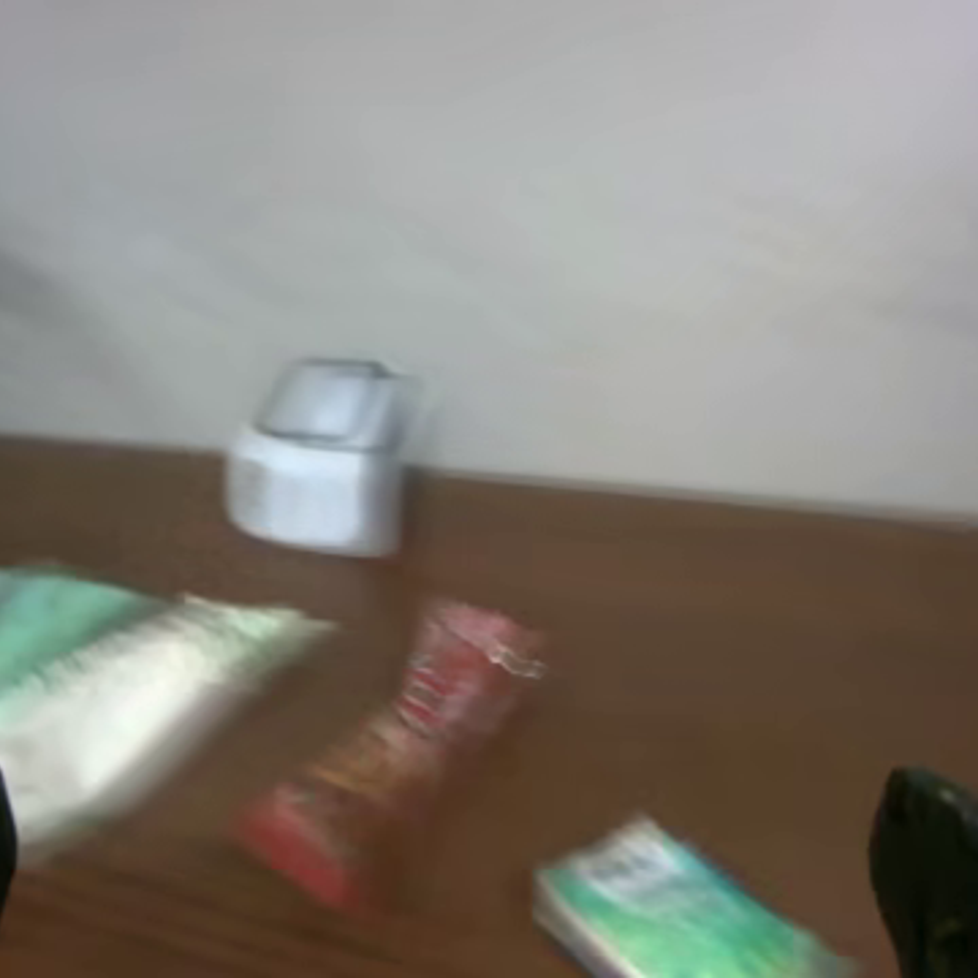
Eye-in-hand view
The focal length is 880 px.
- the teal packet seen at (x=44, y=612) lateral side: Left.
- the snack seen at (x=321, y=827) sideways correction: Left by 1.7 inches.
- Fingers up or down in cam image for the snack seen at (x=321, y=827): Down.
